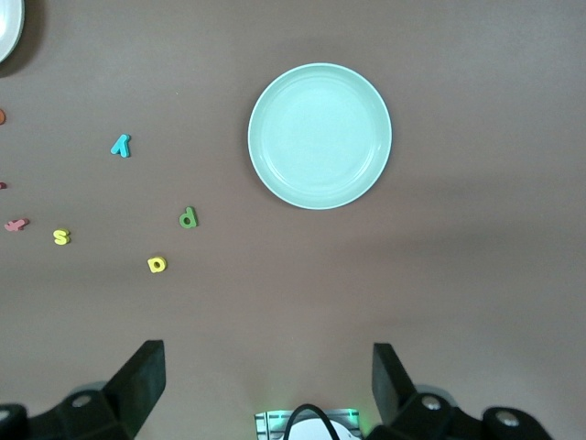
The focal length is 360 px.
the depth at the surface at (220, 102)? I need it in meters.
Close to 0.501 m.
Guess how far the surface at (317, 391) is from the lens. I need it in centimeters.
About 65.7 cm.
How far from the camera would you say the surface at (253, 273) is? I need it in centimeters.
Somewhere near 58.3 cm.
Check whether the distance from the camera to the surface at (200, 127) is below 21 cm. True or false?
false
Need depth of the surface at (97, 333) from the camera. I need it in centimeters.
Maybe 62.0 cm.
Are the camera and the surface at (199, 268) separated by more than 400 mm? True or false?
true
